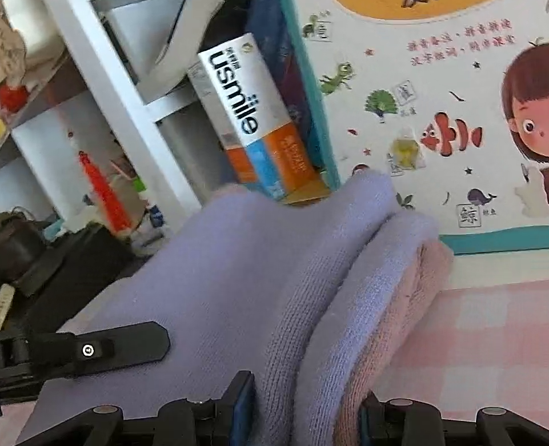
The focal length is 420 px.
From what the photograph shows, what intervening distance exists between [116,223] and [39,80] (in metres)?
0.253

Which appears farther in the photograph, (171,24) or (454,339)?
(171,24)

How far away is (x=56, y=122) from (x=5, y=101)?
0.147 metres

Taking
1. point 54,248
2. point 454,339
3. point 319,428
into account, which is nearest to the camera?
point 319,428

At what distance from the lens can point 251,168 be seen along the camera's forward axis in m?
0.363

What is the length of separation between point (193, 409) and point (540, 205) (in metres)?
0.215

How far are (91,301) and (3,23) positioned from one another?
38.2cm

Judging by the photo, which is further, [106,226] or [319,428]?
[106,226]

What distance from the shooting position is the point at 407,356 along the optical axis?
7.80 inches

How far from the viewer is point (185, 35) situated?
1.144ft

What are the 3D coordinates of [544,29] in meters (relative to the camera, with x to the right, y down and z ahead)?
(0.146, -0.114, 0.185)

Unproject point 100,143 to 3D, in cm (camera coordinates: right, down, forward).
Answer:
(-34.5, -16.5, 79.3)

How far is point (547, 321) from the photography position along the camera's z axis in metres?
0.169

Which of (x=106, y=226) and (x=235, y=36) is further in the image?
(x=106, y=226)

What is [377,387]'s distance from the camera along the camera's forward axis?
0.189 meters

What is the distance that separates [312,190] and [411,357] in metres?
0.192

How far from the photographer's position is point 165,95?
0.398 m

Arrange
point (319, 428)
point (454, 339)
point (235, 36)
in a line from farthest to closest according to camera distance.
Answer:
point (235, 36)
point (454, 339)
point (319, 428)

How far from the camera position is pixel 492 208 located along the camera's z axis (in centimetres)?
23.0

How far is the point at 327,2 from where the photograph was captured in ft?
0.866

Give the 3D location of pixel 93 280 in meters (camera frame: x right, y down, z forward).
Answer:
(-0.252, 0.074, 0.553)

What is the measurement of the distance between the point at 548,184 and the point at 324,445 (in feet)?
0.636

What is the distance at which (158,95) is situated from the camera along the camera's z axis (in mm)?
392
